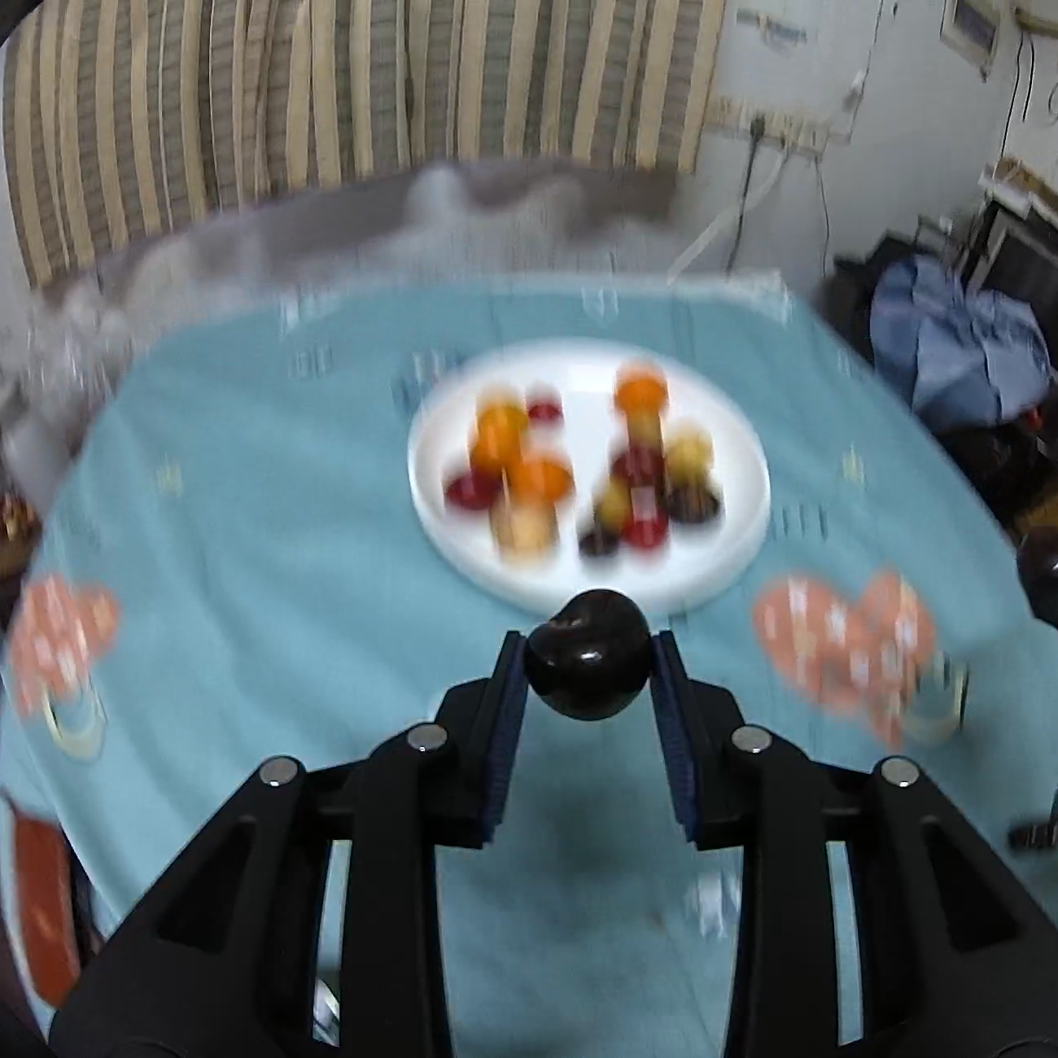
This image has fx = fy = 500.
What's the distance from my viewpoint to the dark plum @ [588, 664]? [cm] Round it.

Somewhere near 11 centimetres.

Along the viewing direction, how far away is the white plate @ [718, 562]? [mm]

310 millimetres, roughly.

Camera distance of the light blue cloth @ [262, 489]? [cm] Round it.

Its depth is about 33 centimetres.

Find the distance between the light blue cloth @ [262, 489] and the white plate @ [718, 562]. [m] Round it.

My estimate is 0.34 metres.

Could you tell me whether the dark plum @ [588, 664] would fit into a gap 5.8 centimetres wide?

yes

